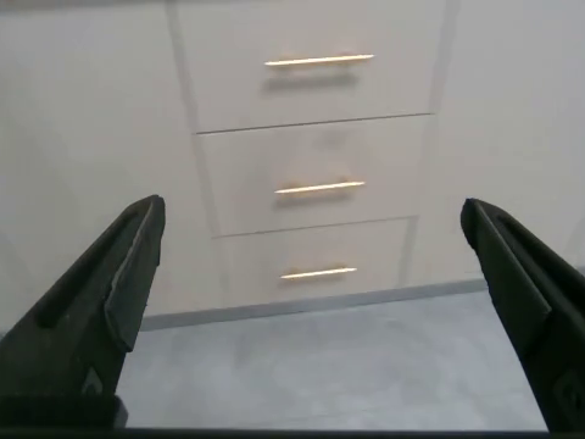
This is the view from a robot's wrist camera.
1. Estimate the depth separation of the surface at (251, 322) relative to the surface at (384, 248). Roughly is fine. Use a full sentence.
With the surface at (384, 248) set to zero depth, the surface at (251, 322) sits at 141 millimeters.
2. Where along the depth axis is the surface at (215, 131), counting from the camera? Roughly is fine. Use a full sentence.
The surface at (215, 131) sits 638 millimeters from the camera.
3. camera to the surface at (212, 271) distance pls
Roughly is fine. Use a full sentence.
The surface at (212, 271) has a depth from the camera of 825 millimeters.
4. distance camera the surface at (261, 239)
Roughly is fine. Use a full sentence.
The picture puts the surface at (261, 239) at a depth of 788 millimeters.
5. Straight-line distance, the surface at (212, 271) to the surface at (361, 160)? Roughly is fine. Reply in plain English.
Straight-line distance, the surface at (212, 271) to the surface at (361, 160): 375 millimeters.
6. What's the z-distance of the surface at (452, 253) from the camera? Roughly is fine. Use a full sentence.
Seen from the camera, the surface at (452, 253) lies at a depth of 881 millimeters.
7. Say the depth of the surface at (361, 160). Roughly is fine. Use a full sentence.
The z-distance from the camera to the surface at (361, 160) is 707 millimeters.
